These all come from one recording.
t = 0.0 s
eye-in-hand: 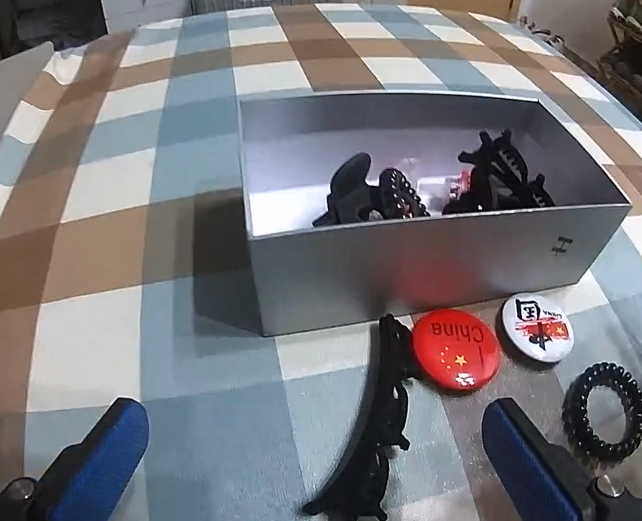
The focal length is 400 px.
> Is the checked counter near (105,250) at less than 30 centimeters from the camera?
yep
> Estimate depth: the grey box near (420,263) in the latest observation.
about 15.4 centimeters
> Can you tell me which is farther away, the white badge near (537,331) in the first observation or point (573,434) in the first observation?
the white badge near (537,331) in the first observation
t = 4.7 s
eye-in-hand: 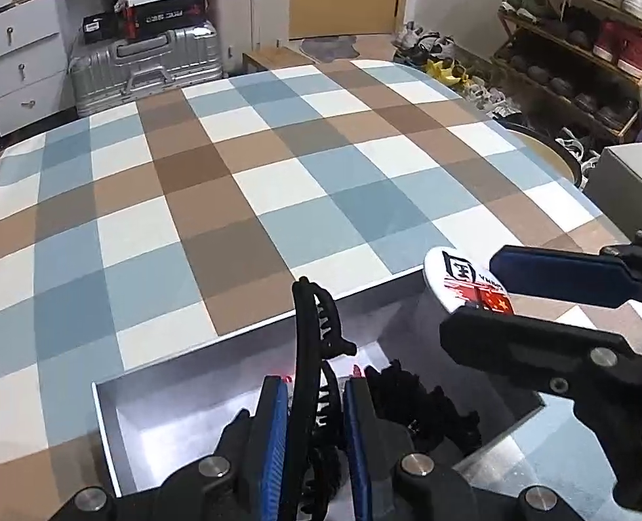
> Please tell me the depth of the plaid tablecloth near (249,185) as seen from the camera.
about 34.2 centimeters
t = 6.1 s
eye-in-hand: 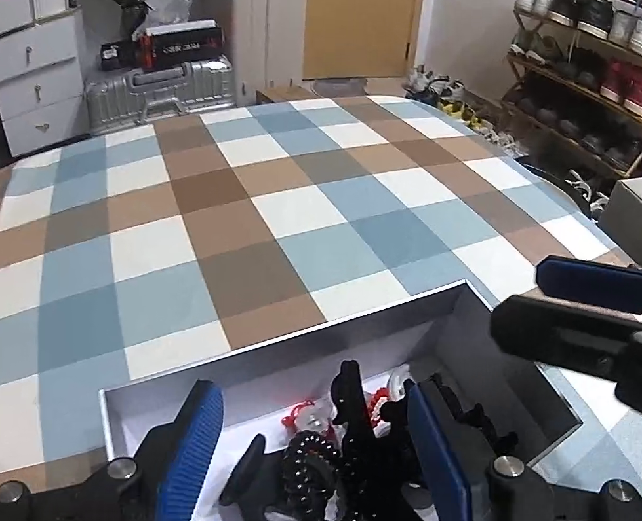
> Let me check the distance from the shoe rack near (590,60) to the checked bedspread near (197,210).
about 146.2 centimeters
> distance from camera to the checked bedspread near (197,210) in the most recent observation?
about 33.3 centimeters
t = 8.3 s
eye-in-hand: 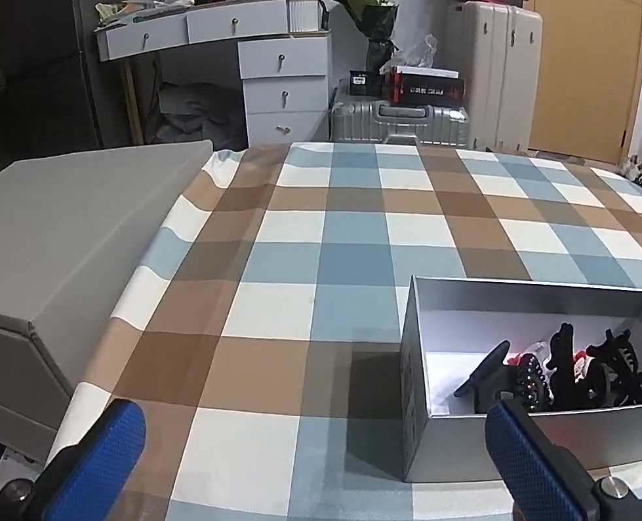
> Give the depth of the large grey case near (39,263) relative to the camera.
about 28.2 centimeters
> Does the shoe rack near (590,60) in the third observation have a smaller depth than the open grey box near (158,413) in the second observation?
nope
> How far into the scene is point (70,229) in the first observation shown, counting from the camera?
about 21.6 centimeters
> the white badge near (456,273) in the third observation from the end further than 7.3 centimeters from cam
yep
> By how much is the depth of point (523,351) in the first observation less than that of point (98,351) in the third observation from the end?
6.0 centimeters
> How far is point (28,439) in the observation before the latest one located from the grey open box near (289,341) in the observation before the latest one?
about 16.5 centimeters
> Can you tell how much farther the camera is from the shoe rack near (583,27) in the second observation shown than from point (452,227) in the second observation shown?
about 67.9 centimeters
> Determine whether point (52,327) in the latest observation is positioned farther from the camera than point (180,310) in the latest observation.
nope
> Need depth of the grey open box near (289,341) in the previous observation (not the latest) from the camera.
about 16.5 centimeters
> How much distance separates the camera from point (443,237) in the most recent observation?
about 38.2 centimeters
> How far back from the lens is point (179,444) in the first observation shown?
about 14.3 centimeters
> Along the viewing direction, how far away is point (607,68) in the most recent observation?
about 158.1 centimeters
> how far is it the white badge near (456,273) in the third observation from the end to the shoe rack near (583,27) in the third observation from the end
about 147.6 centimeters
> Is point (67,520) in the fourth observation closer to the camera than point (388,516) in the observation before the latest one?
yep
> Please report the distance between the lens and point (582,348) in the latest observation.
about 24.2 centimeters
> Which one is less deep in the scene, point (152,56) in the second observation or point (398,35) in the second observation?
point (152,56) in the second observation
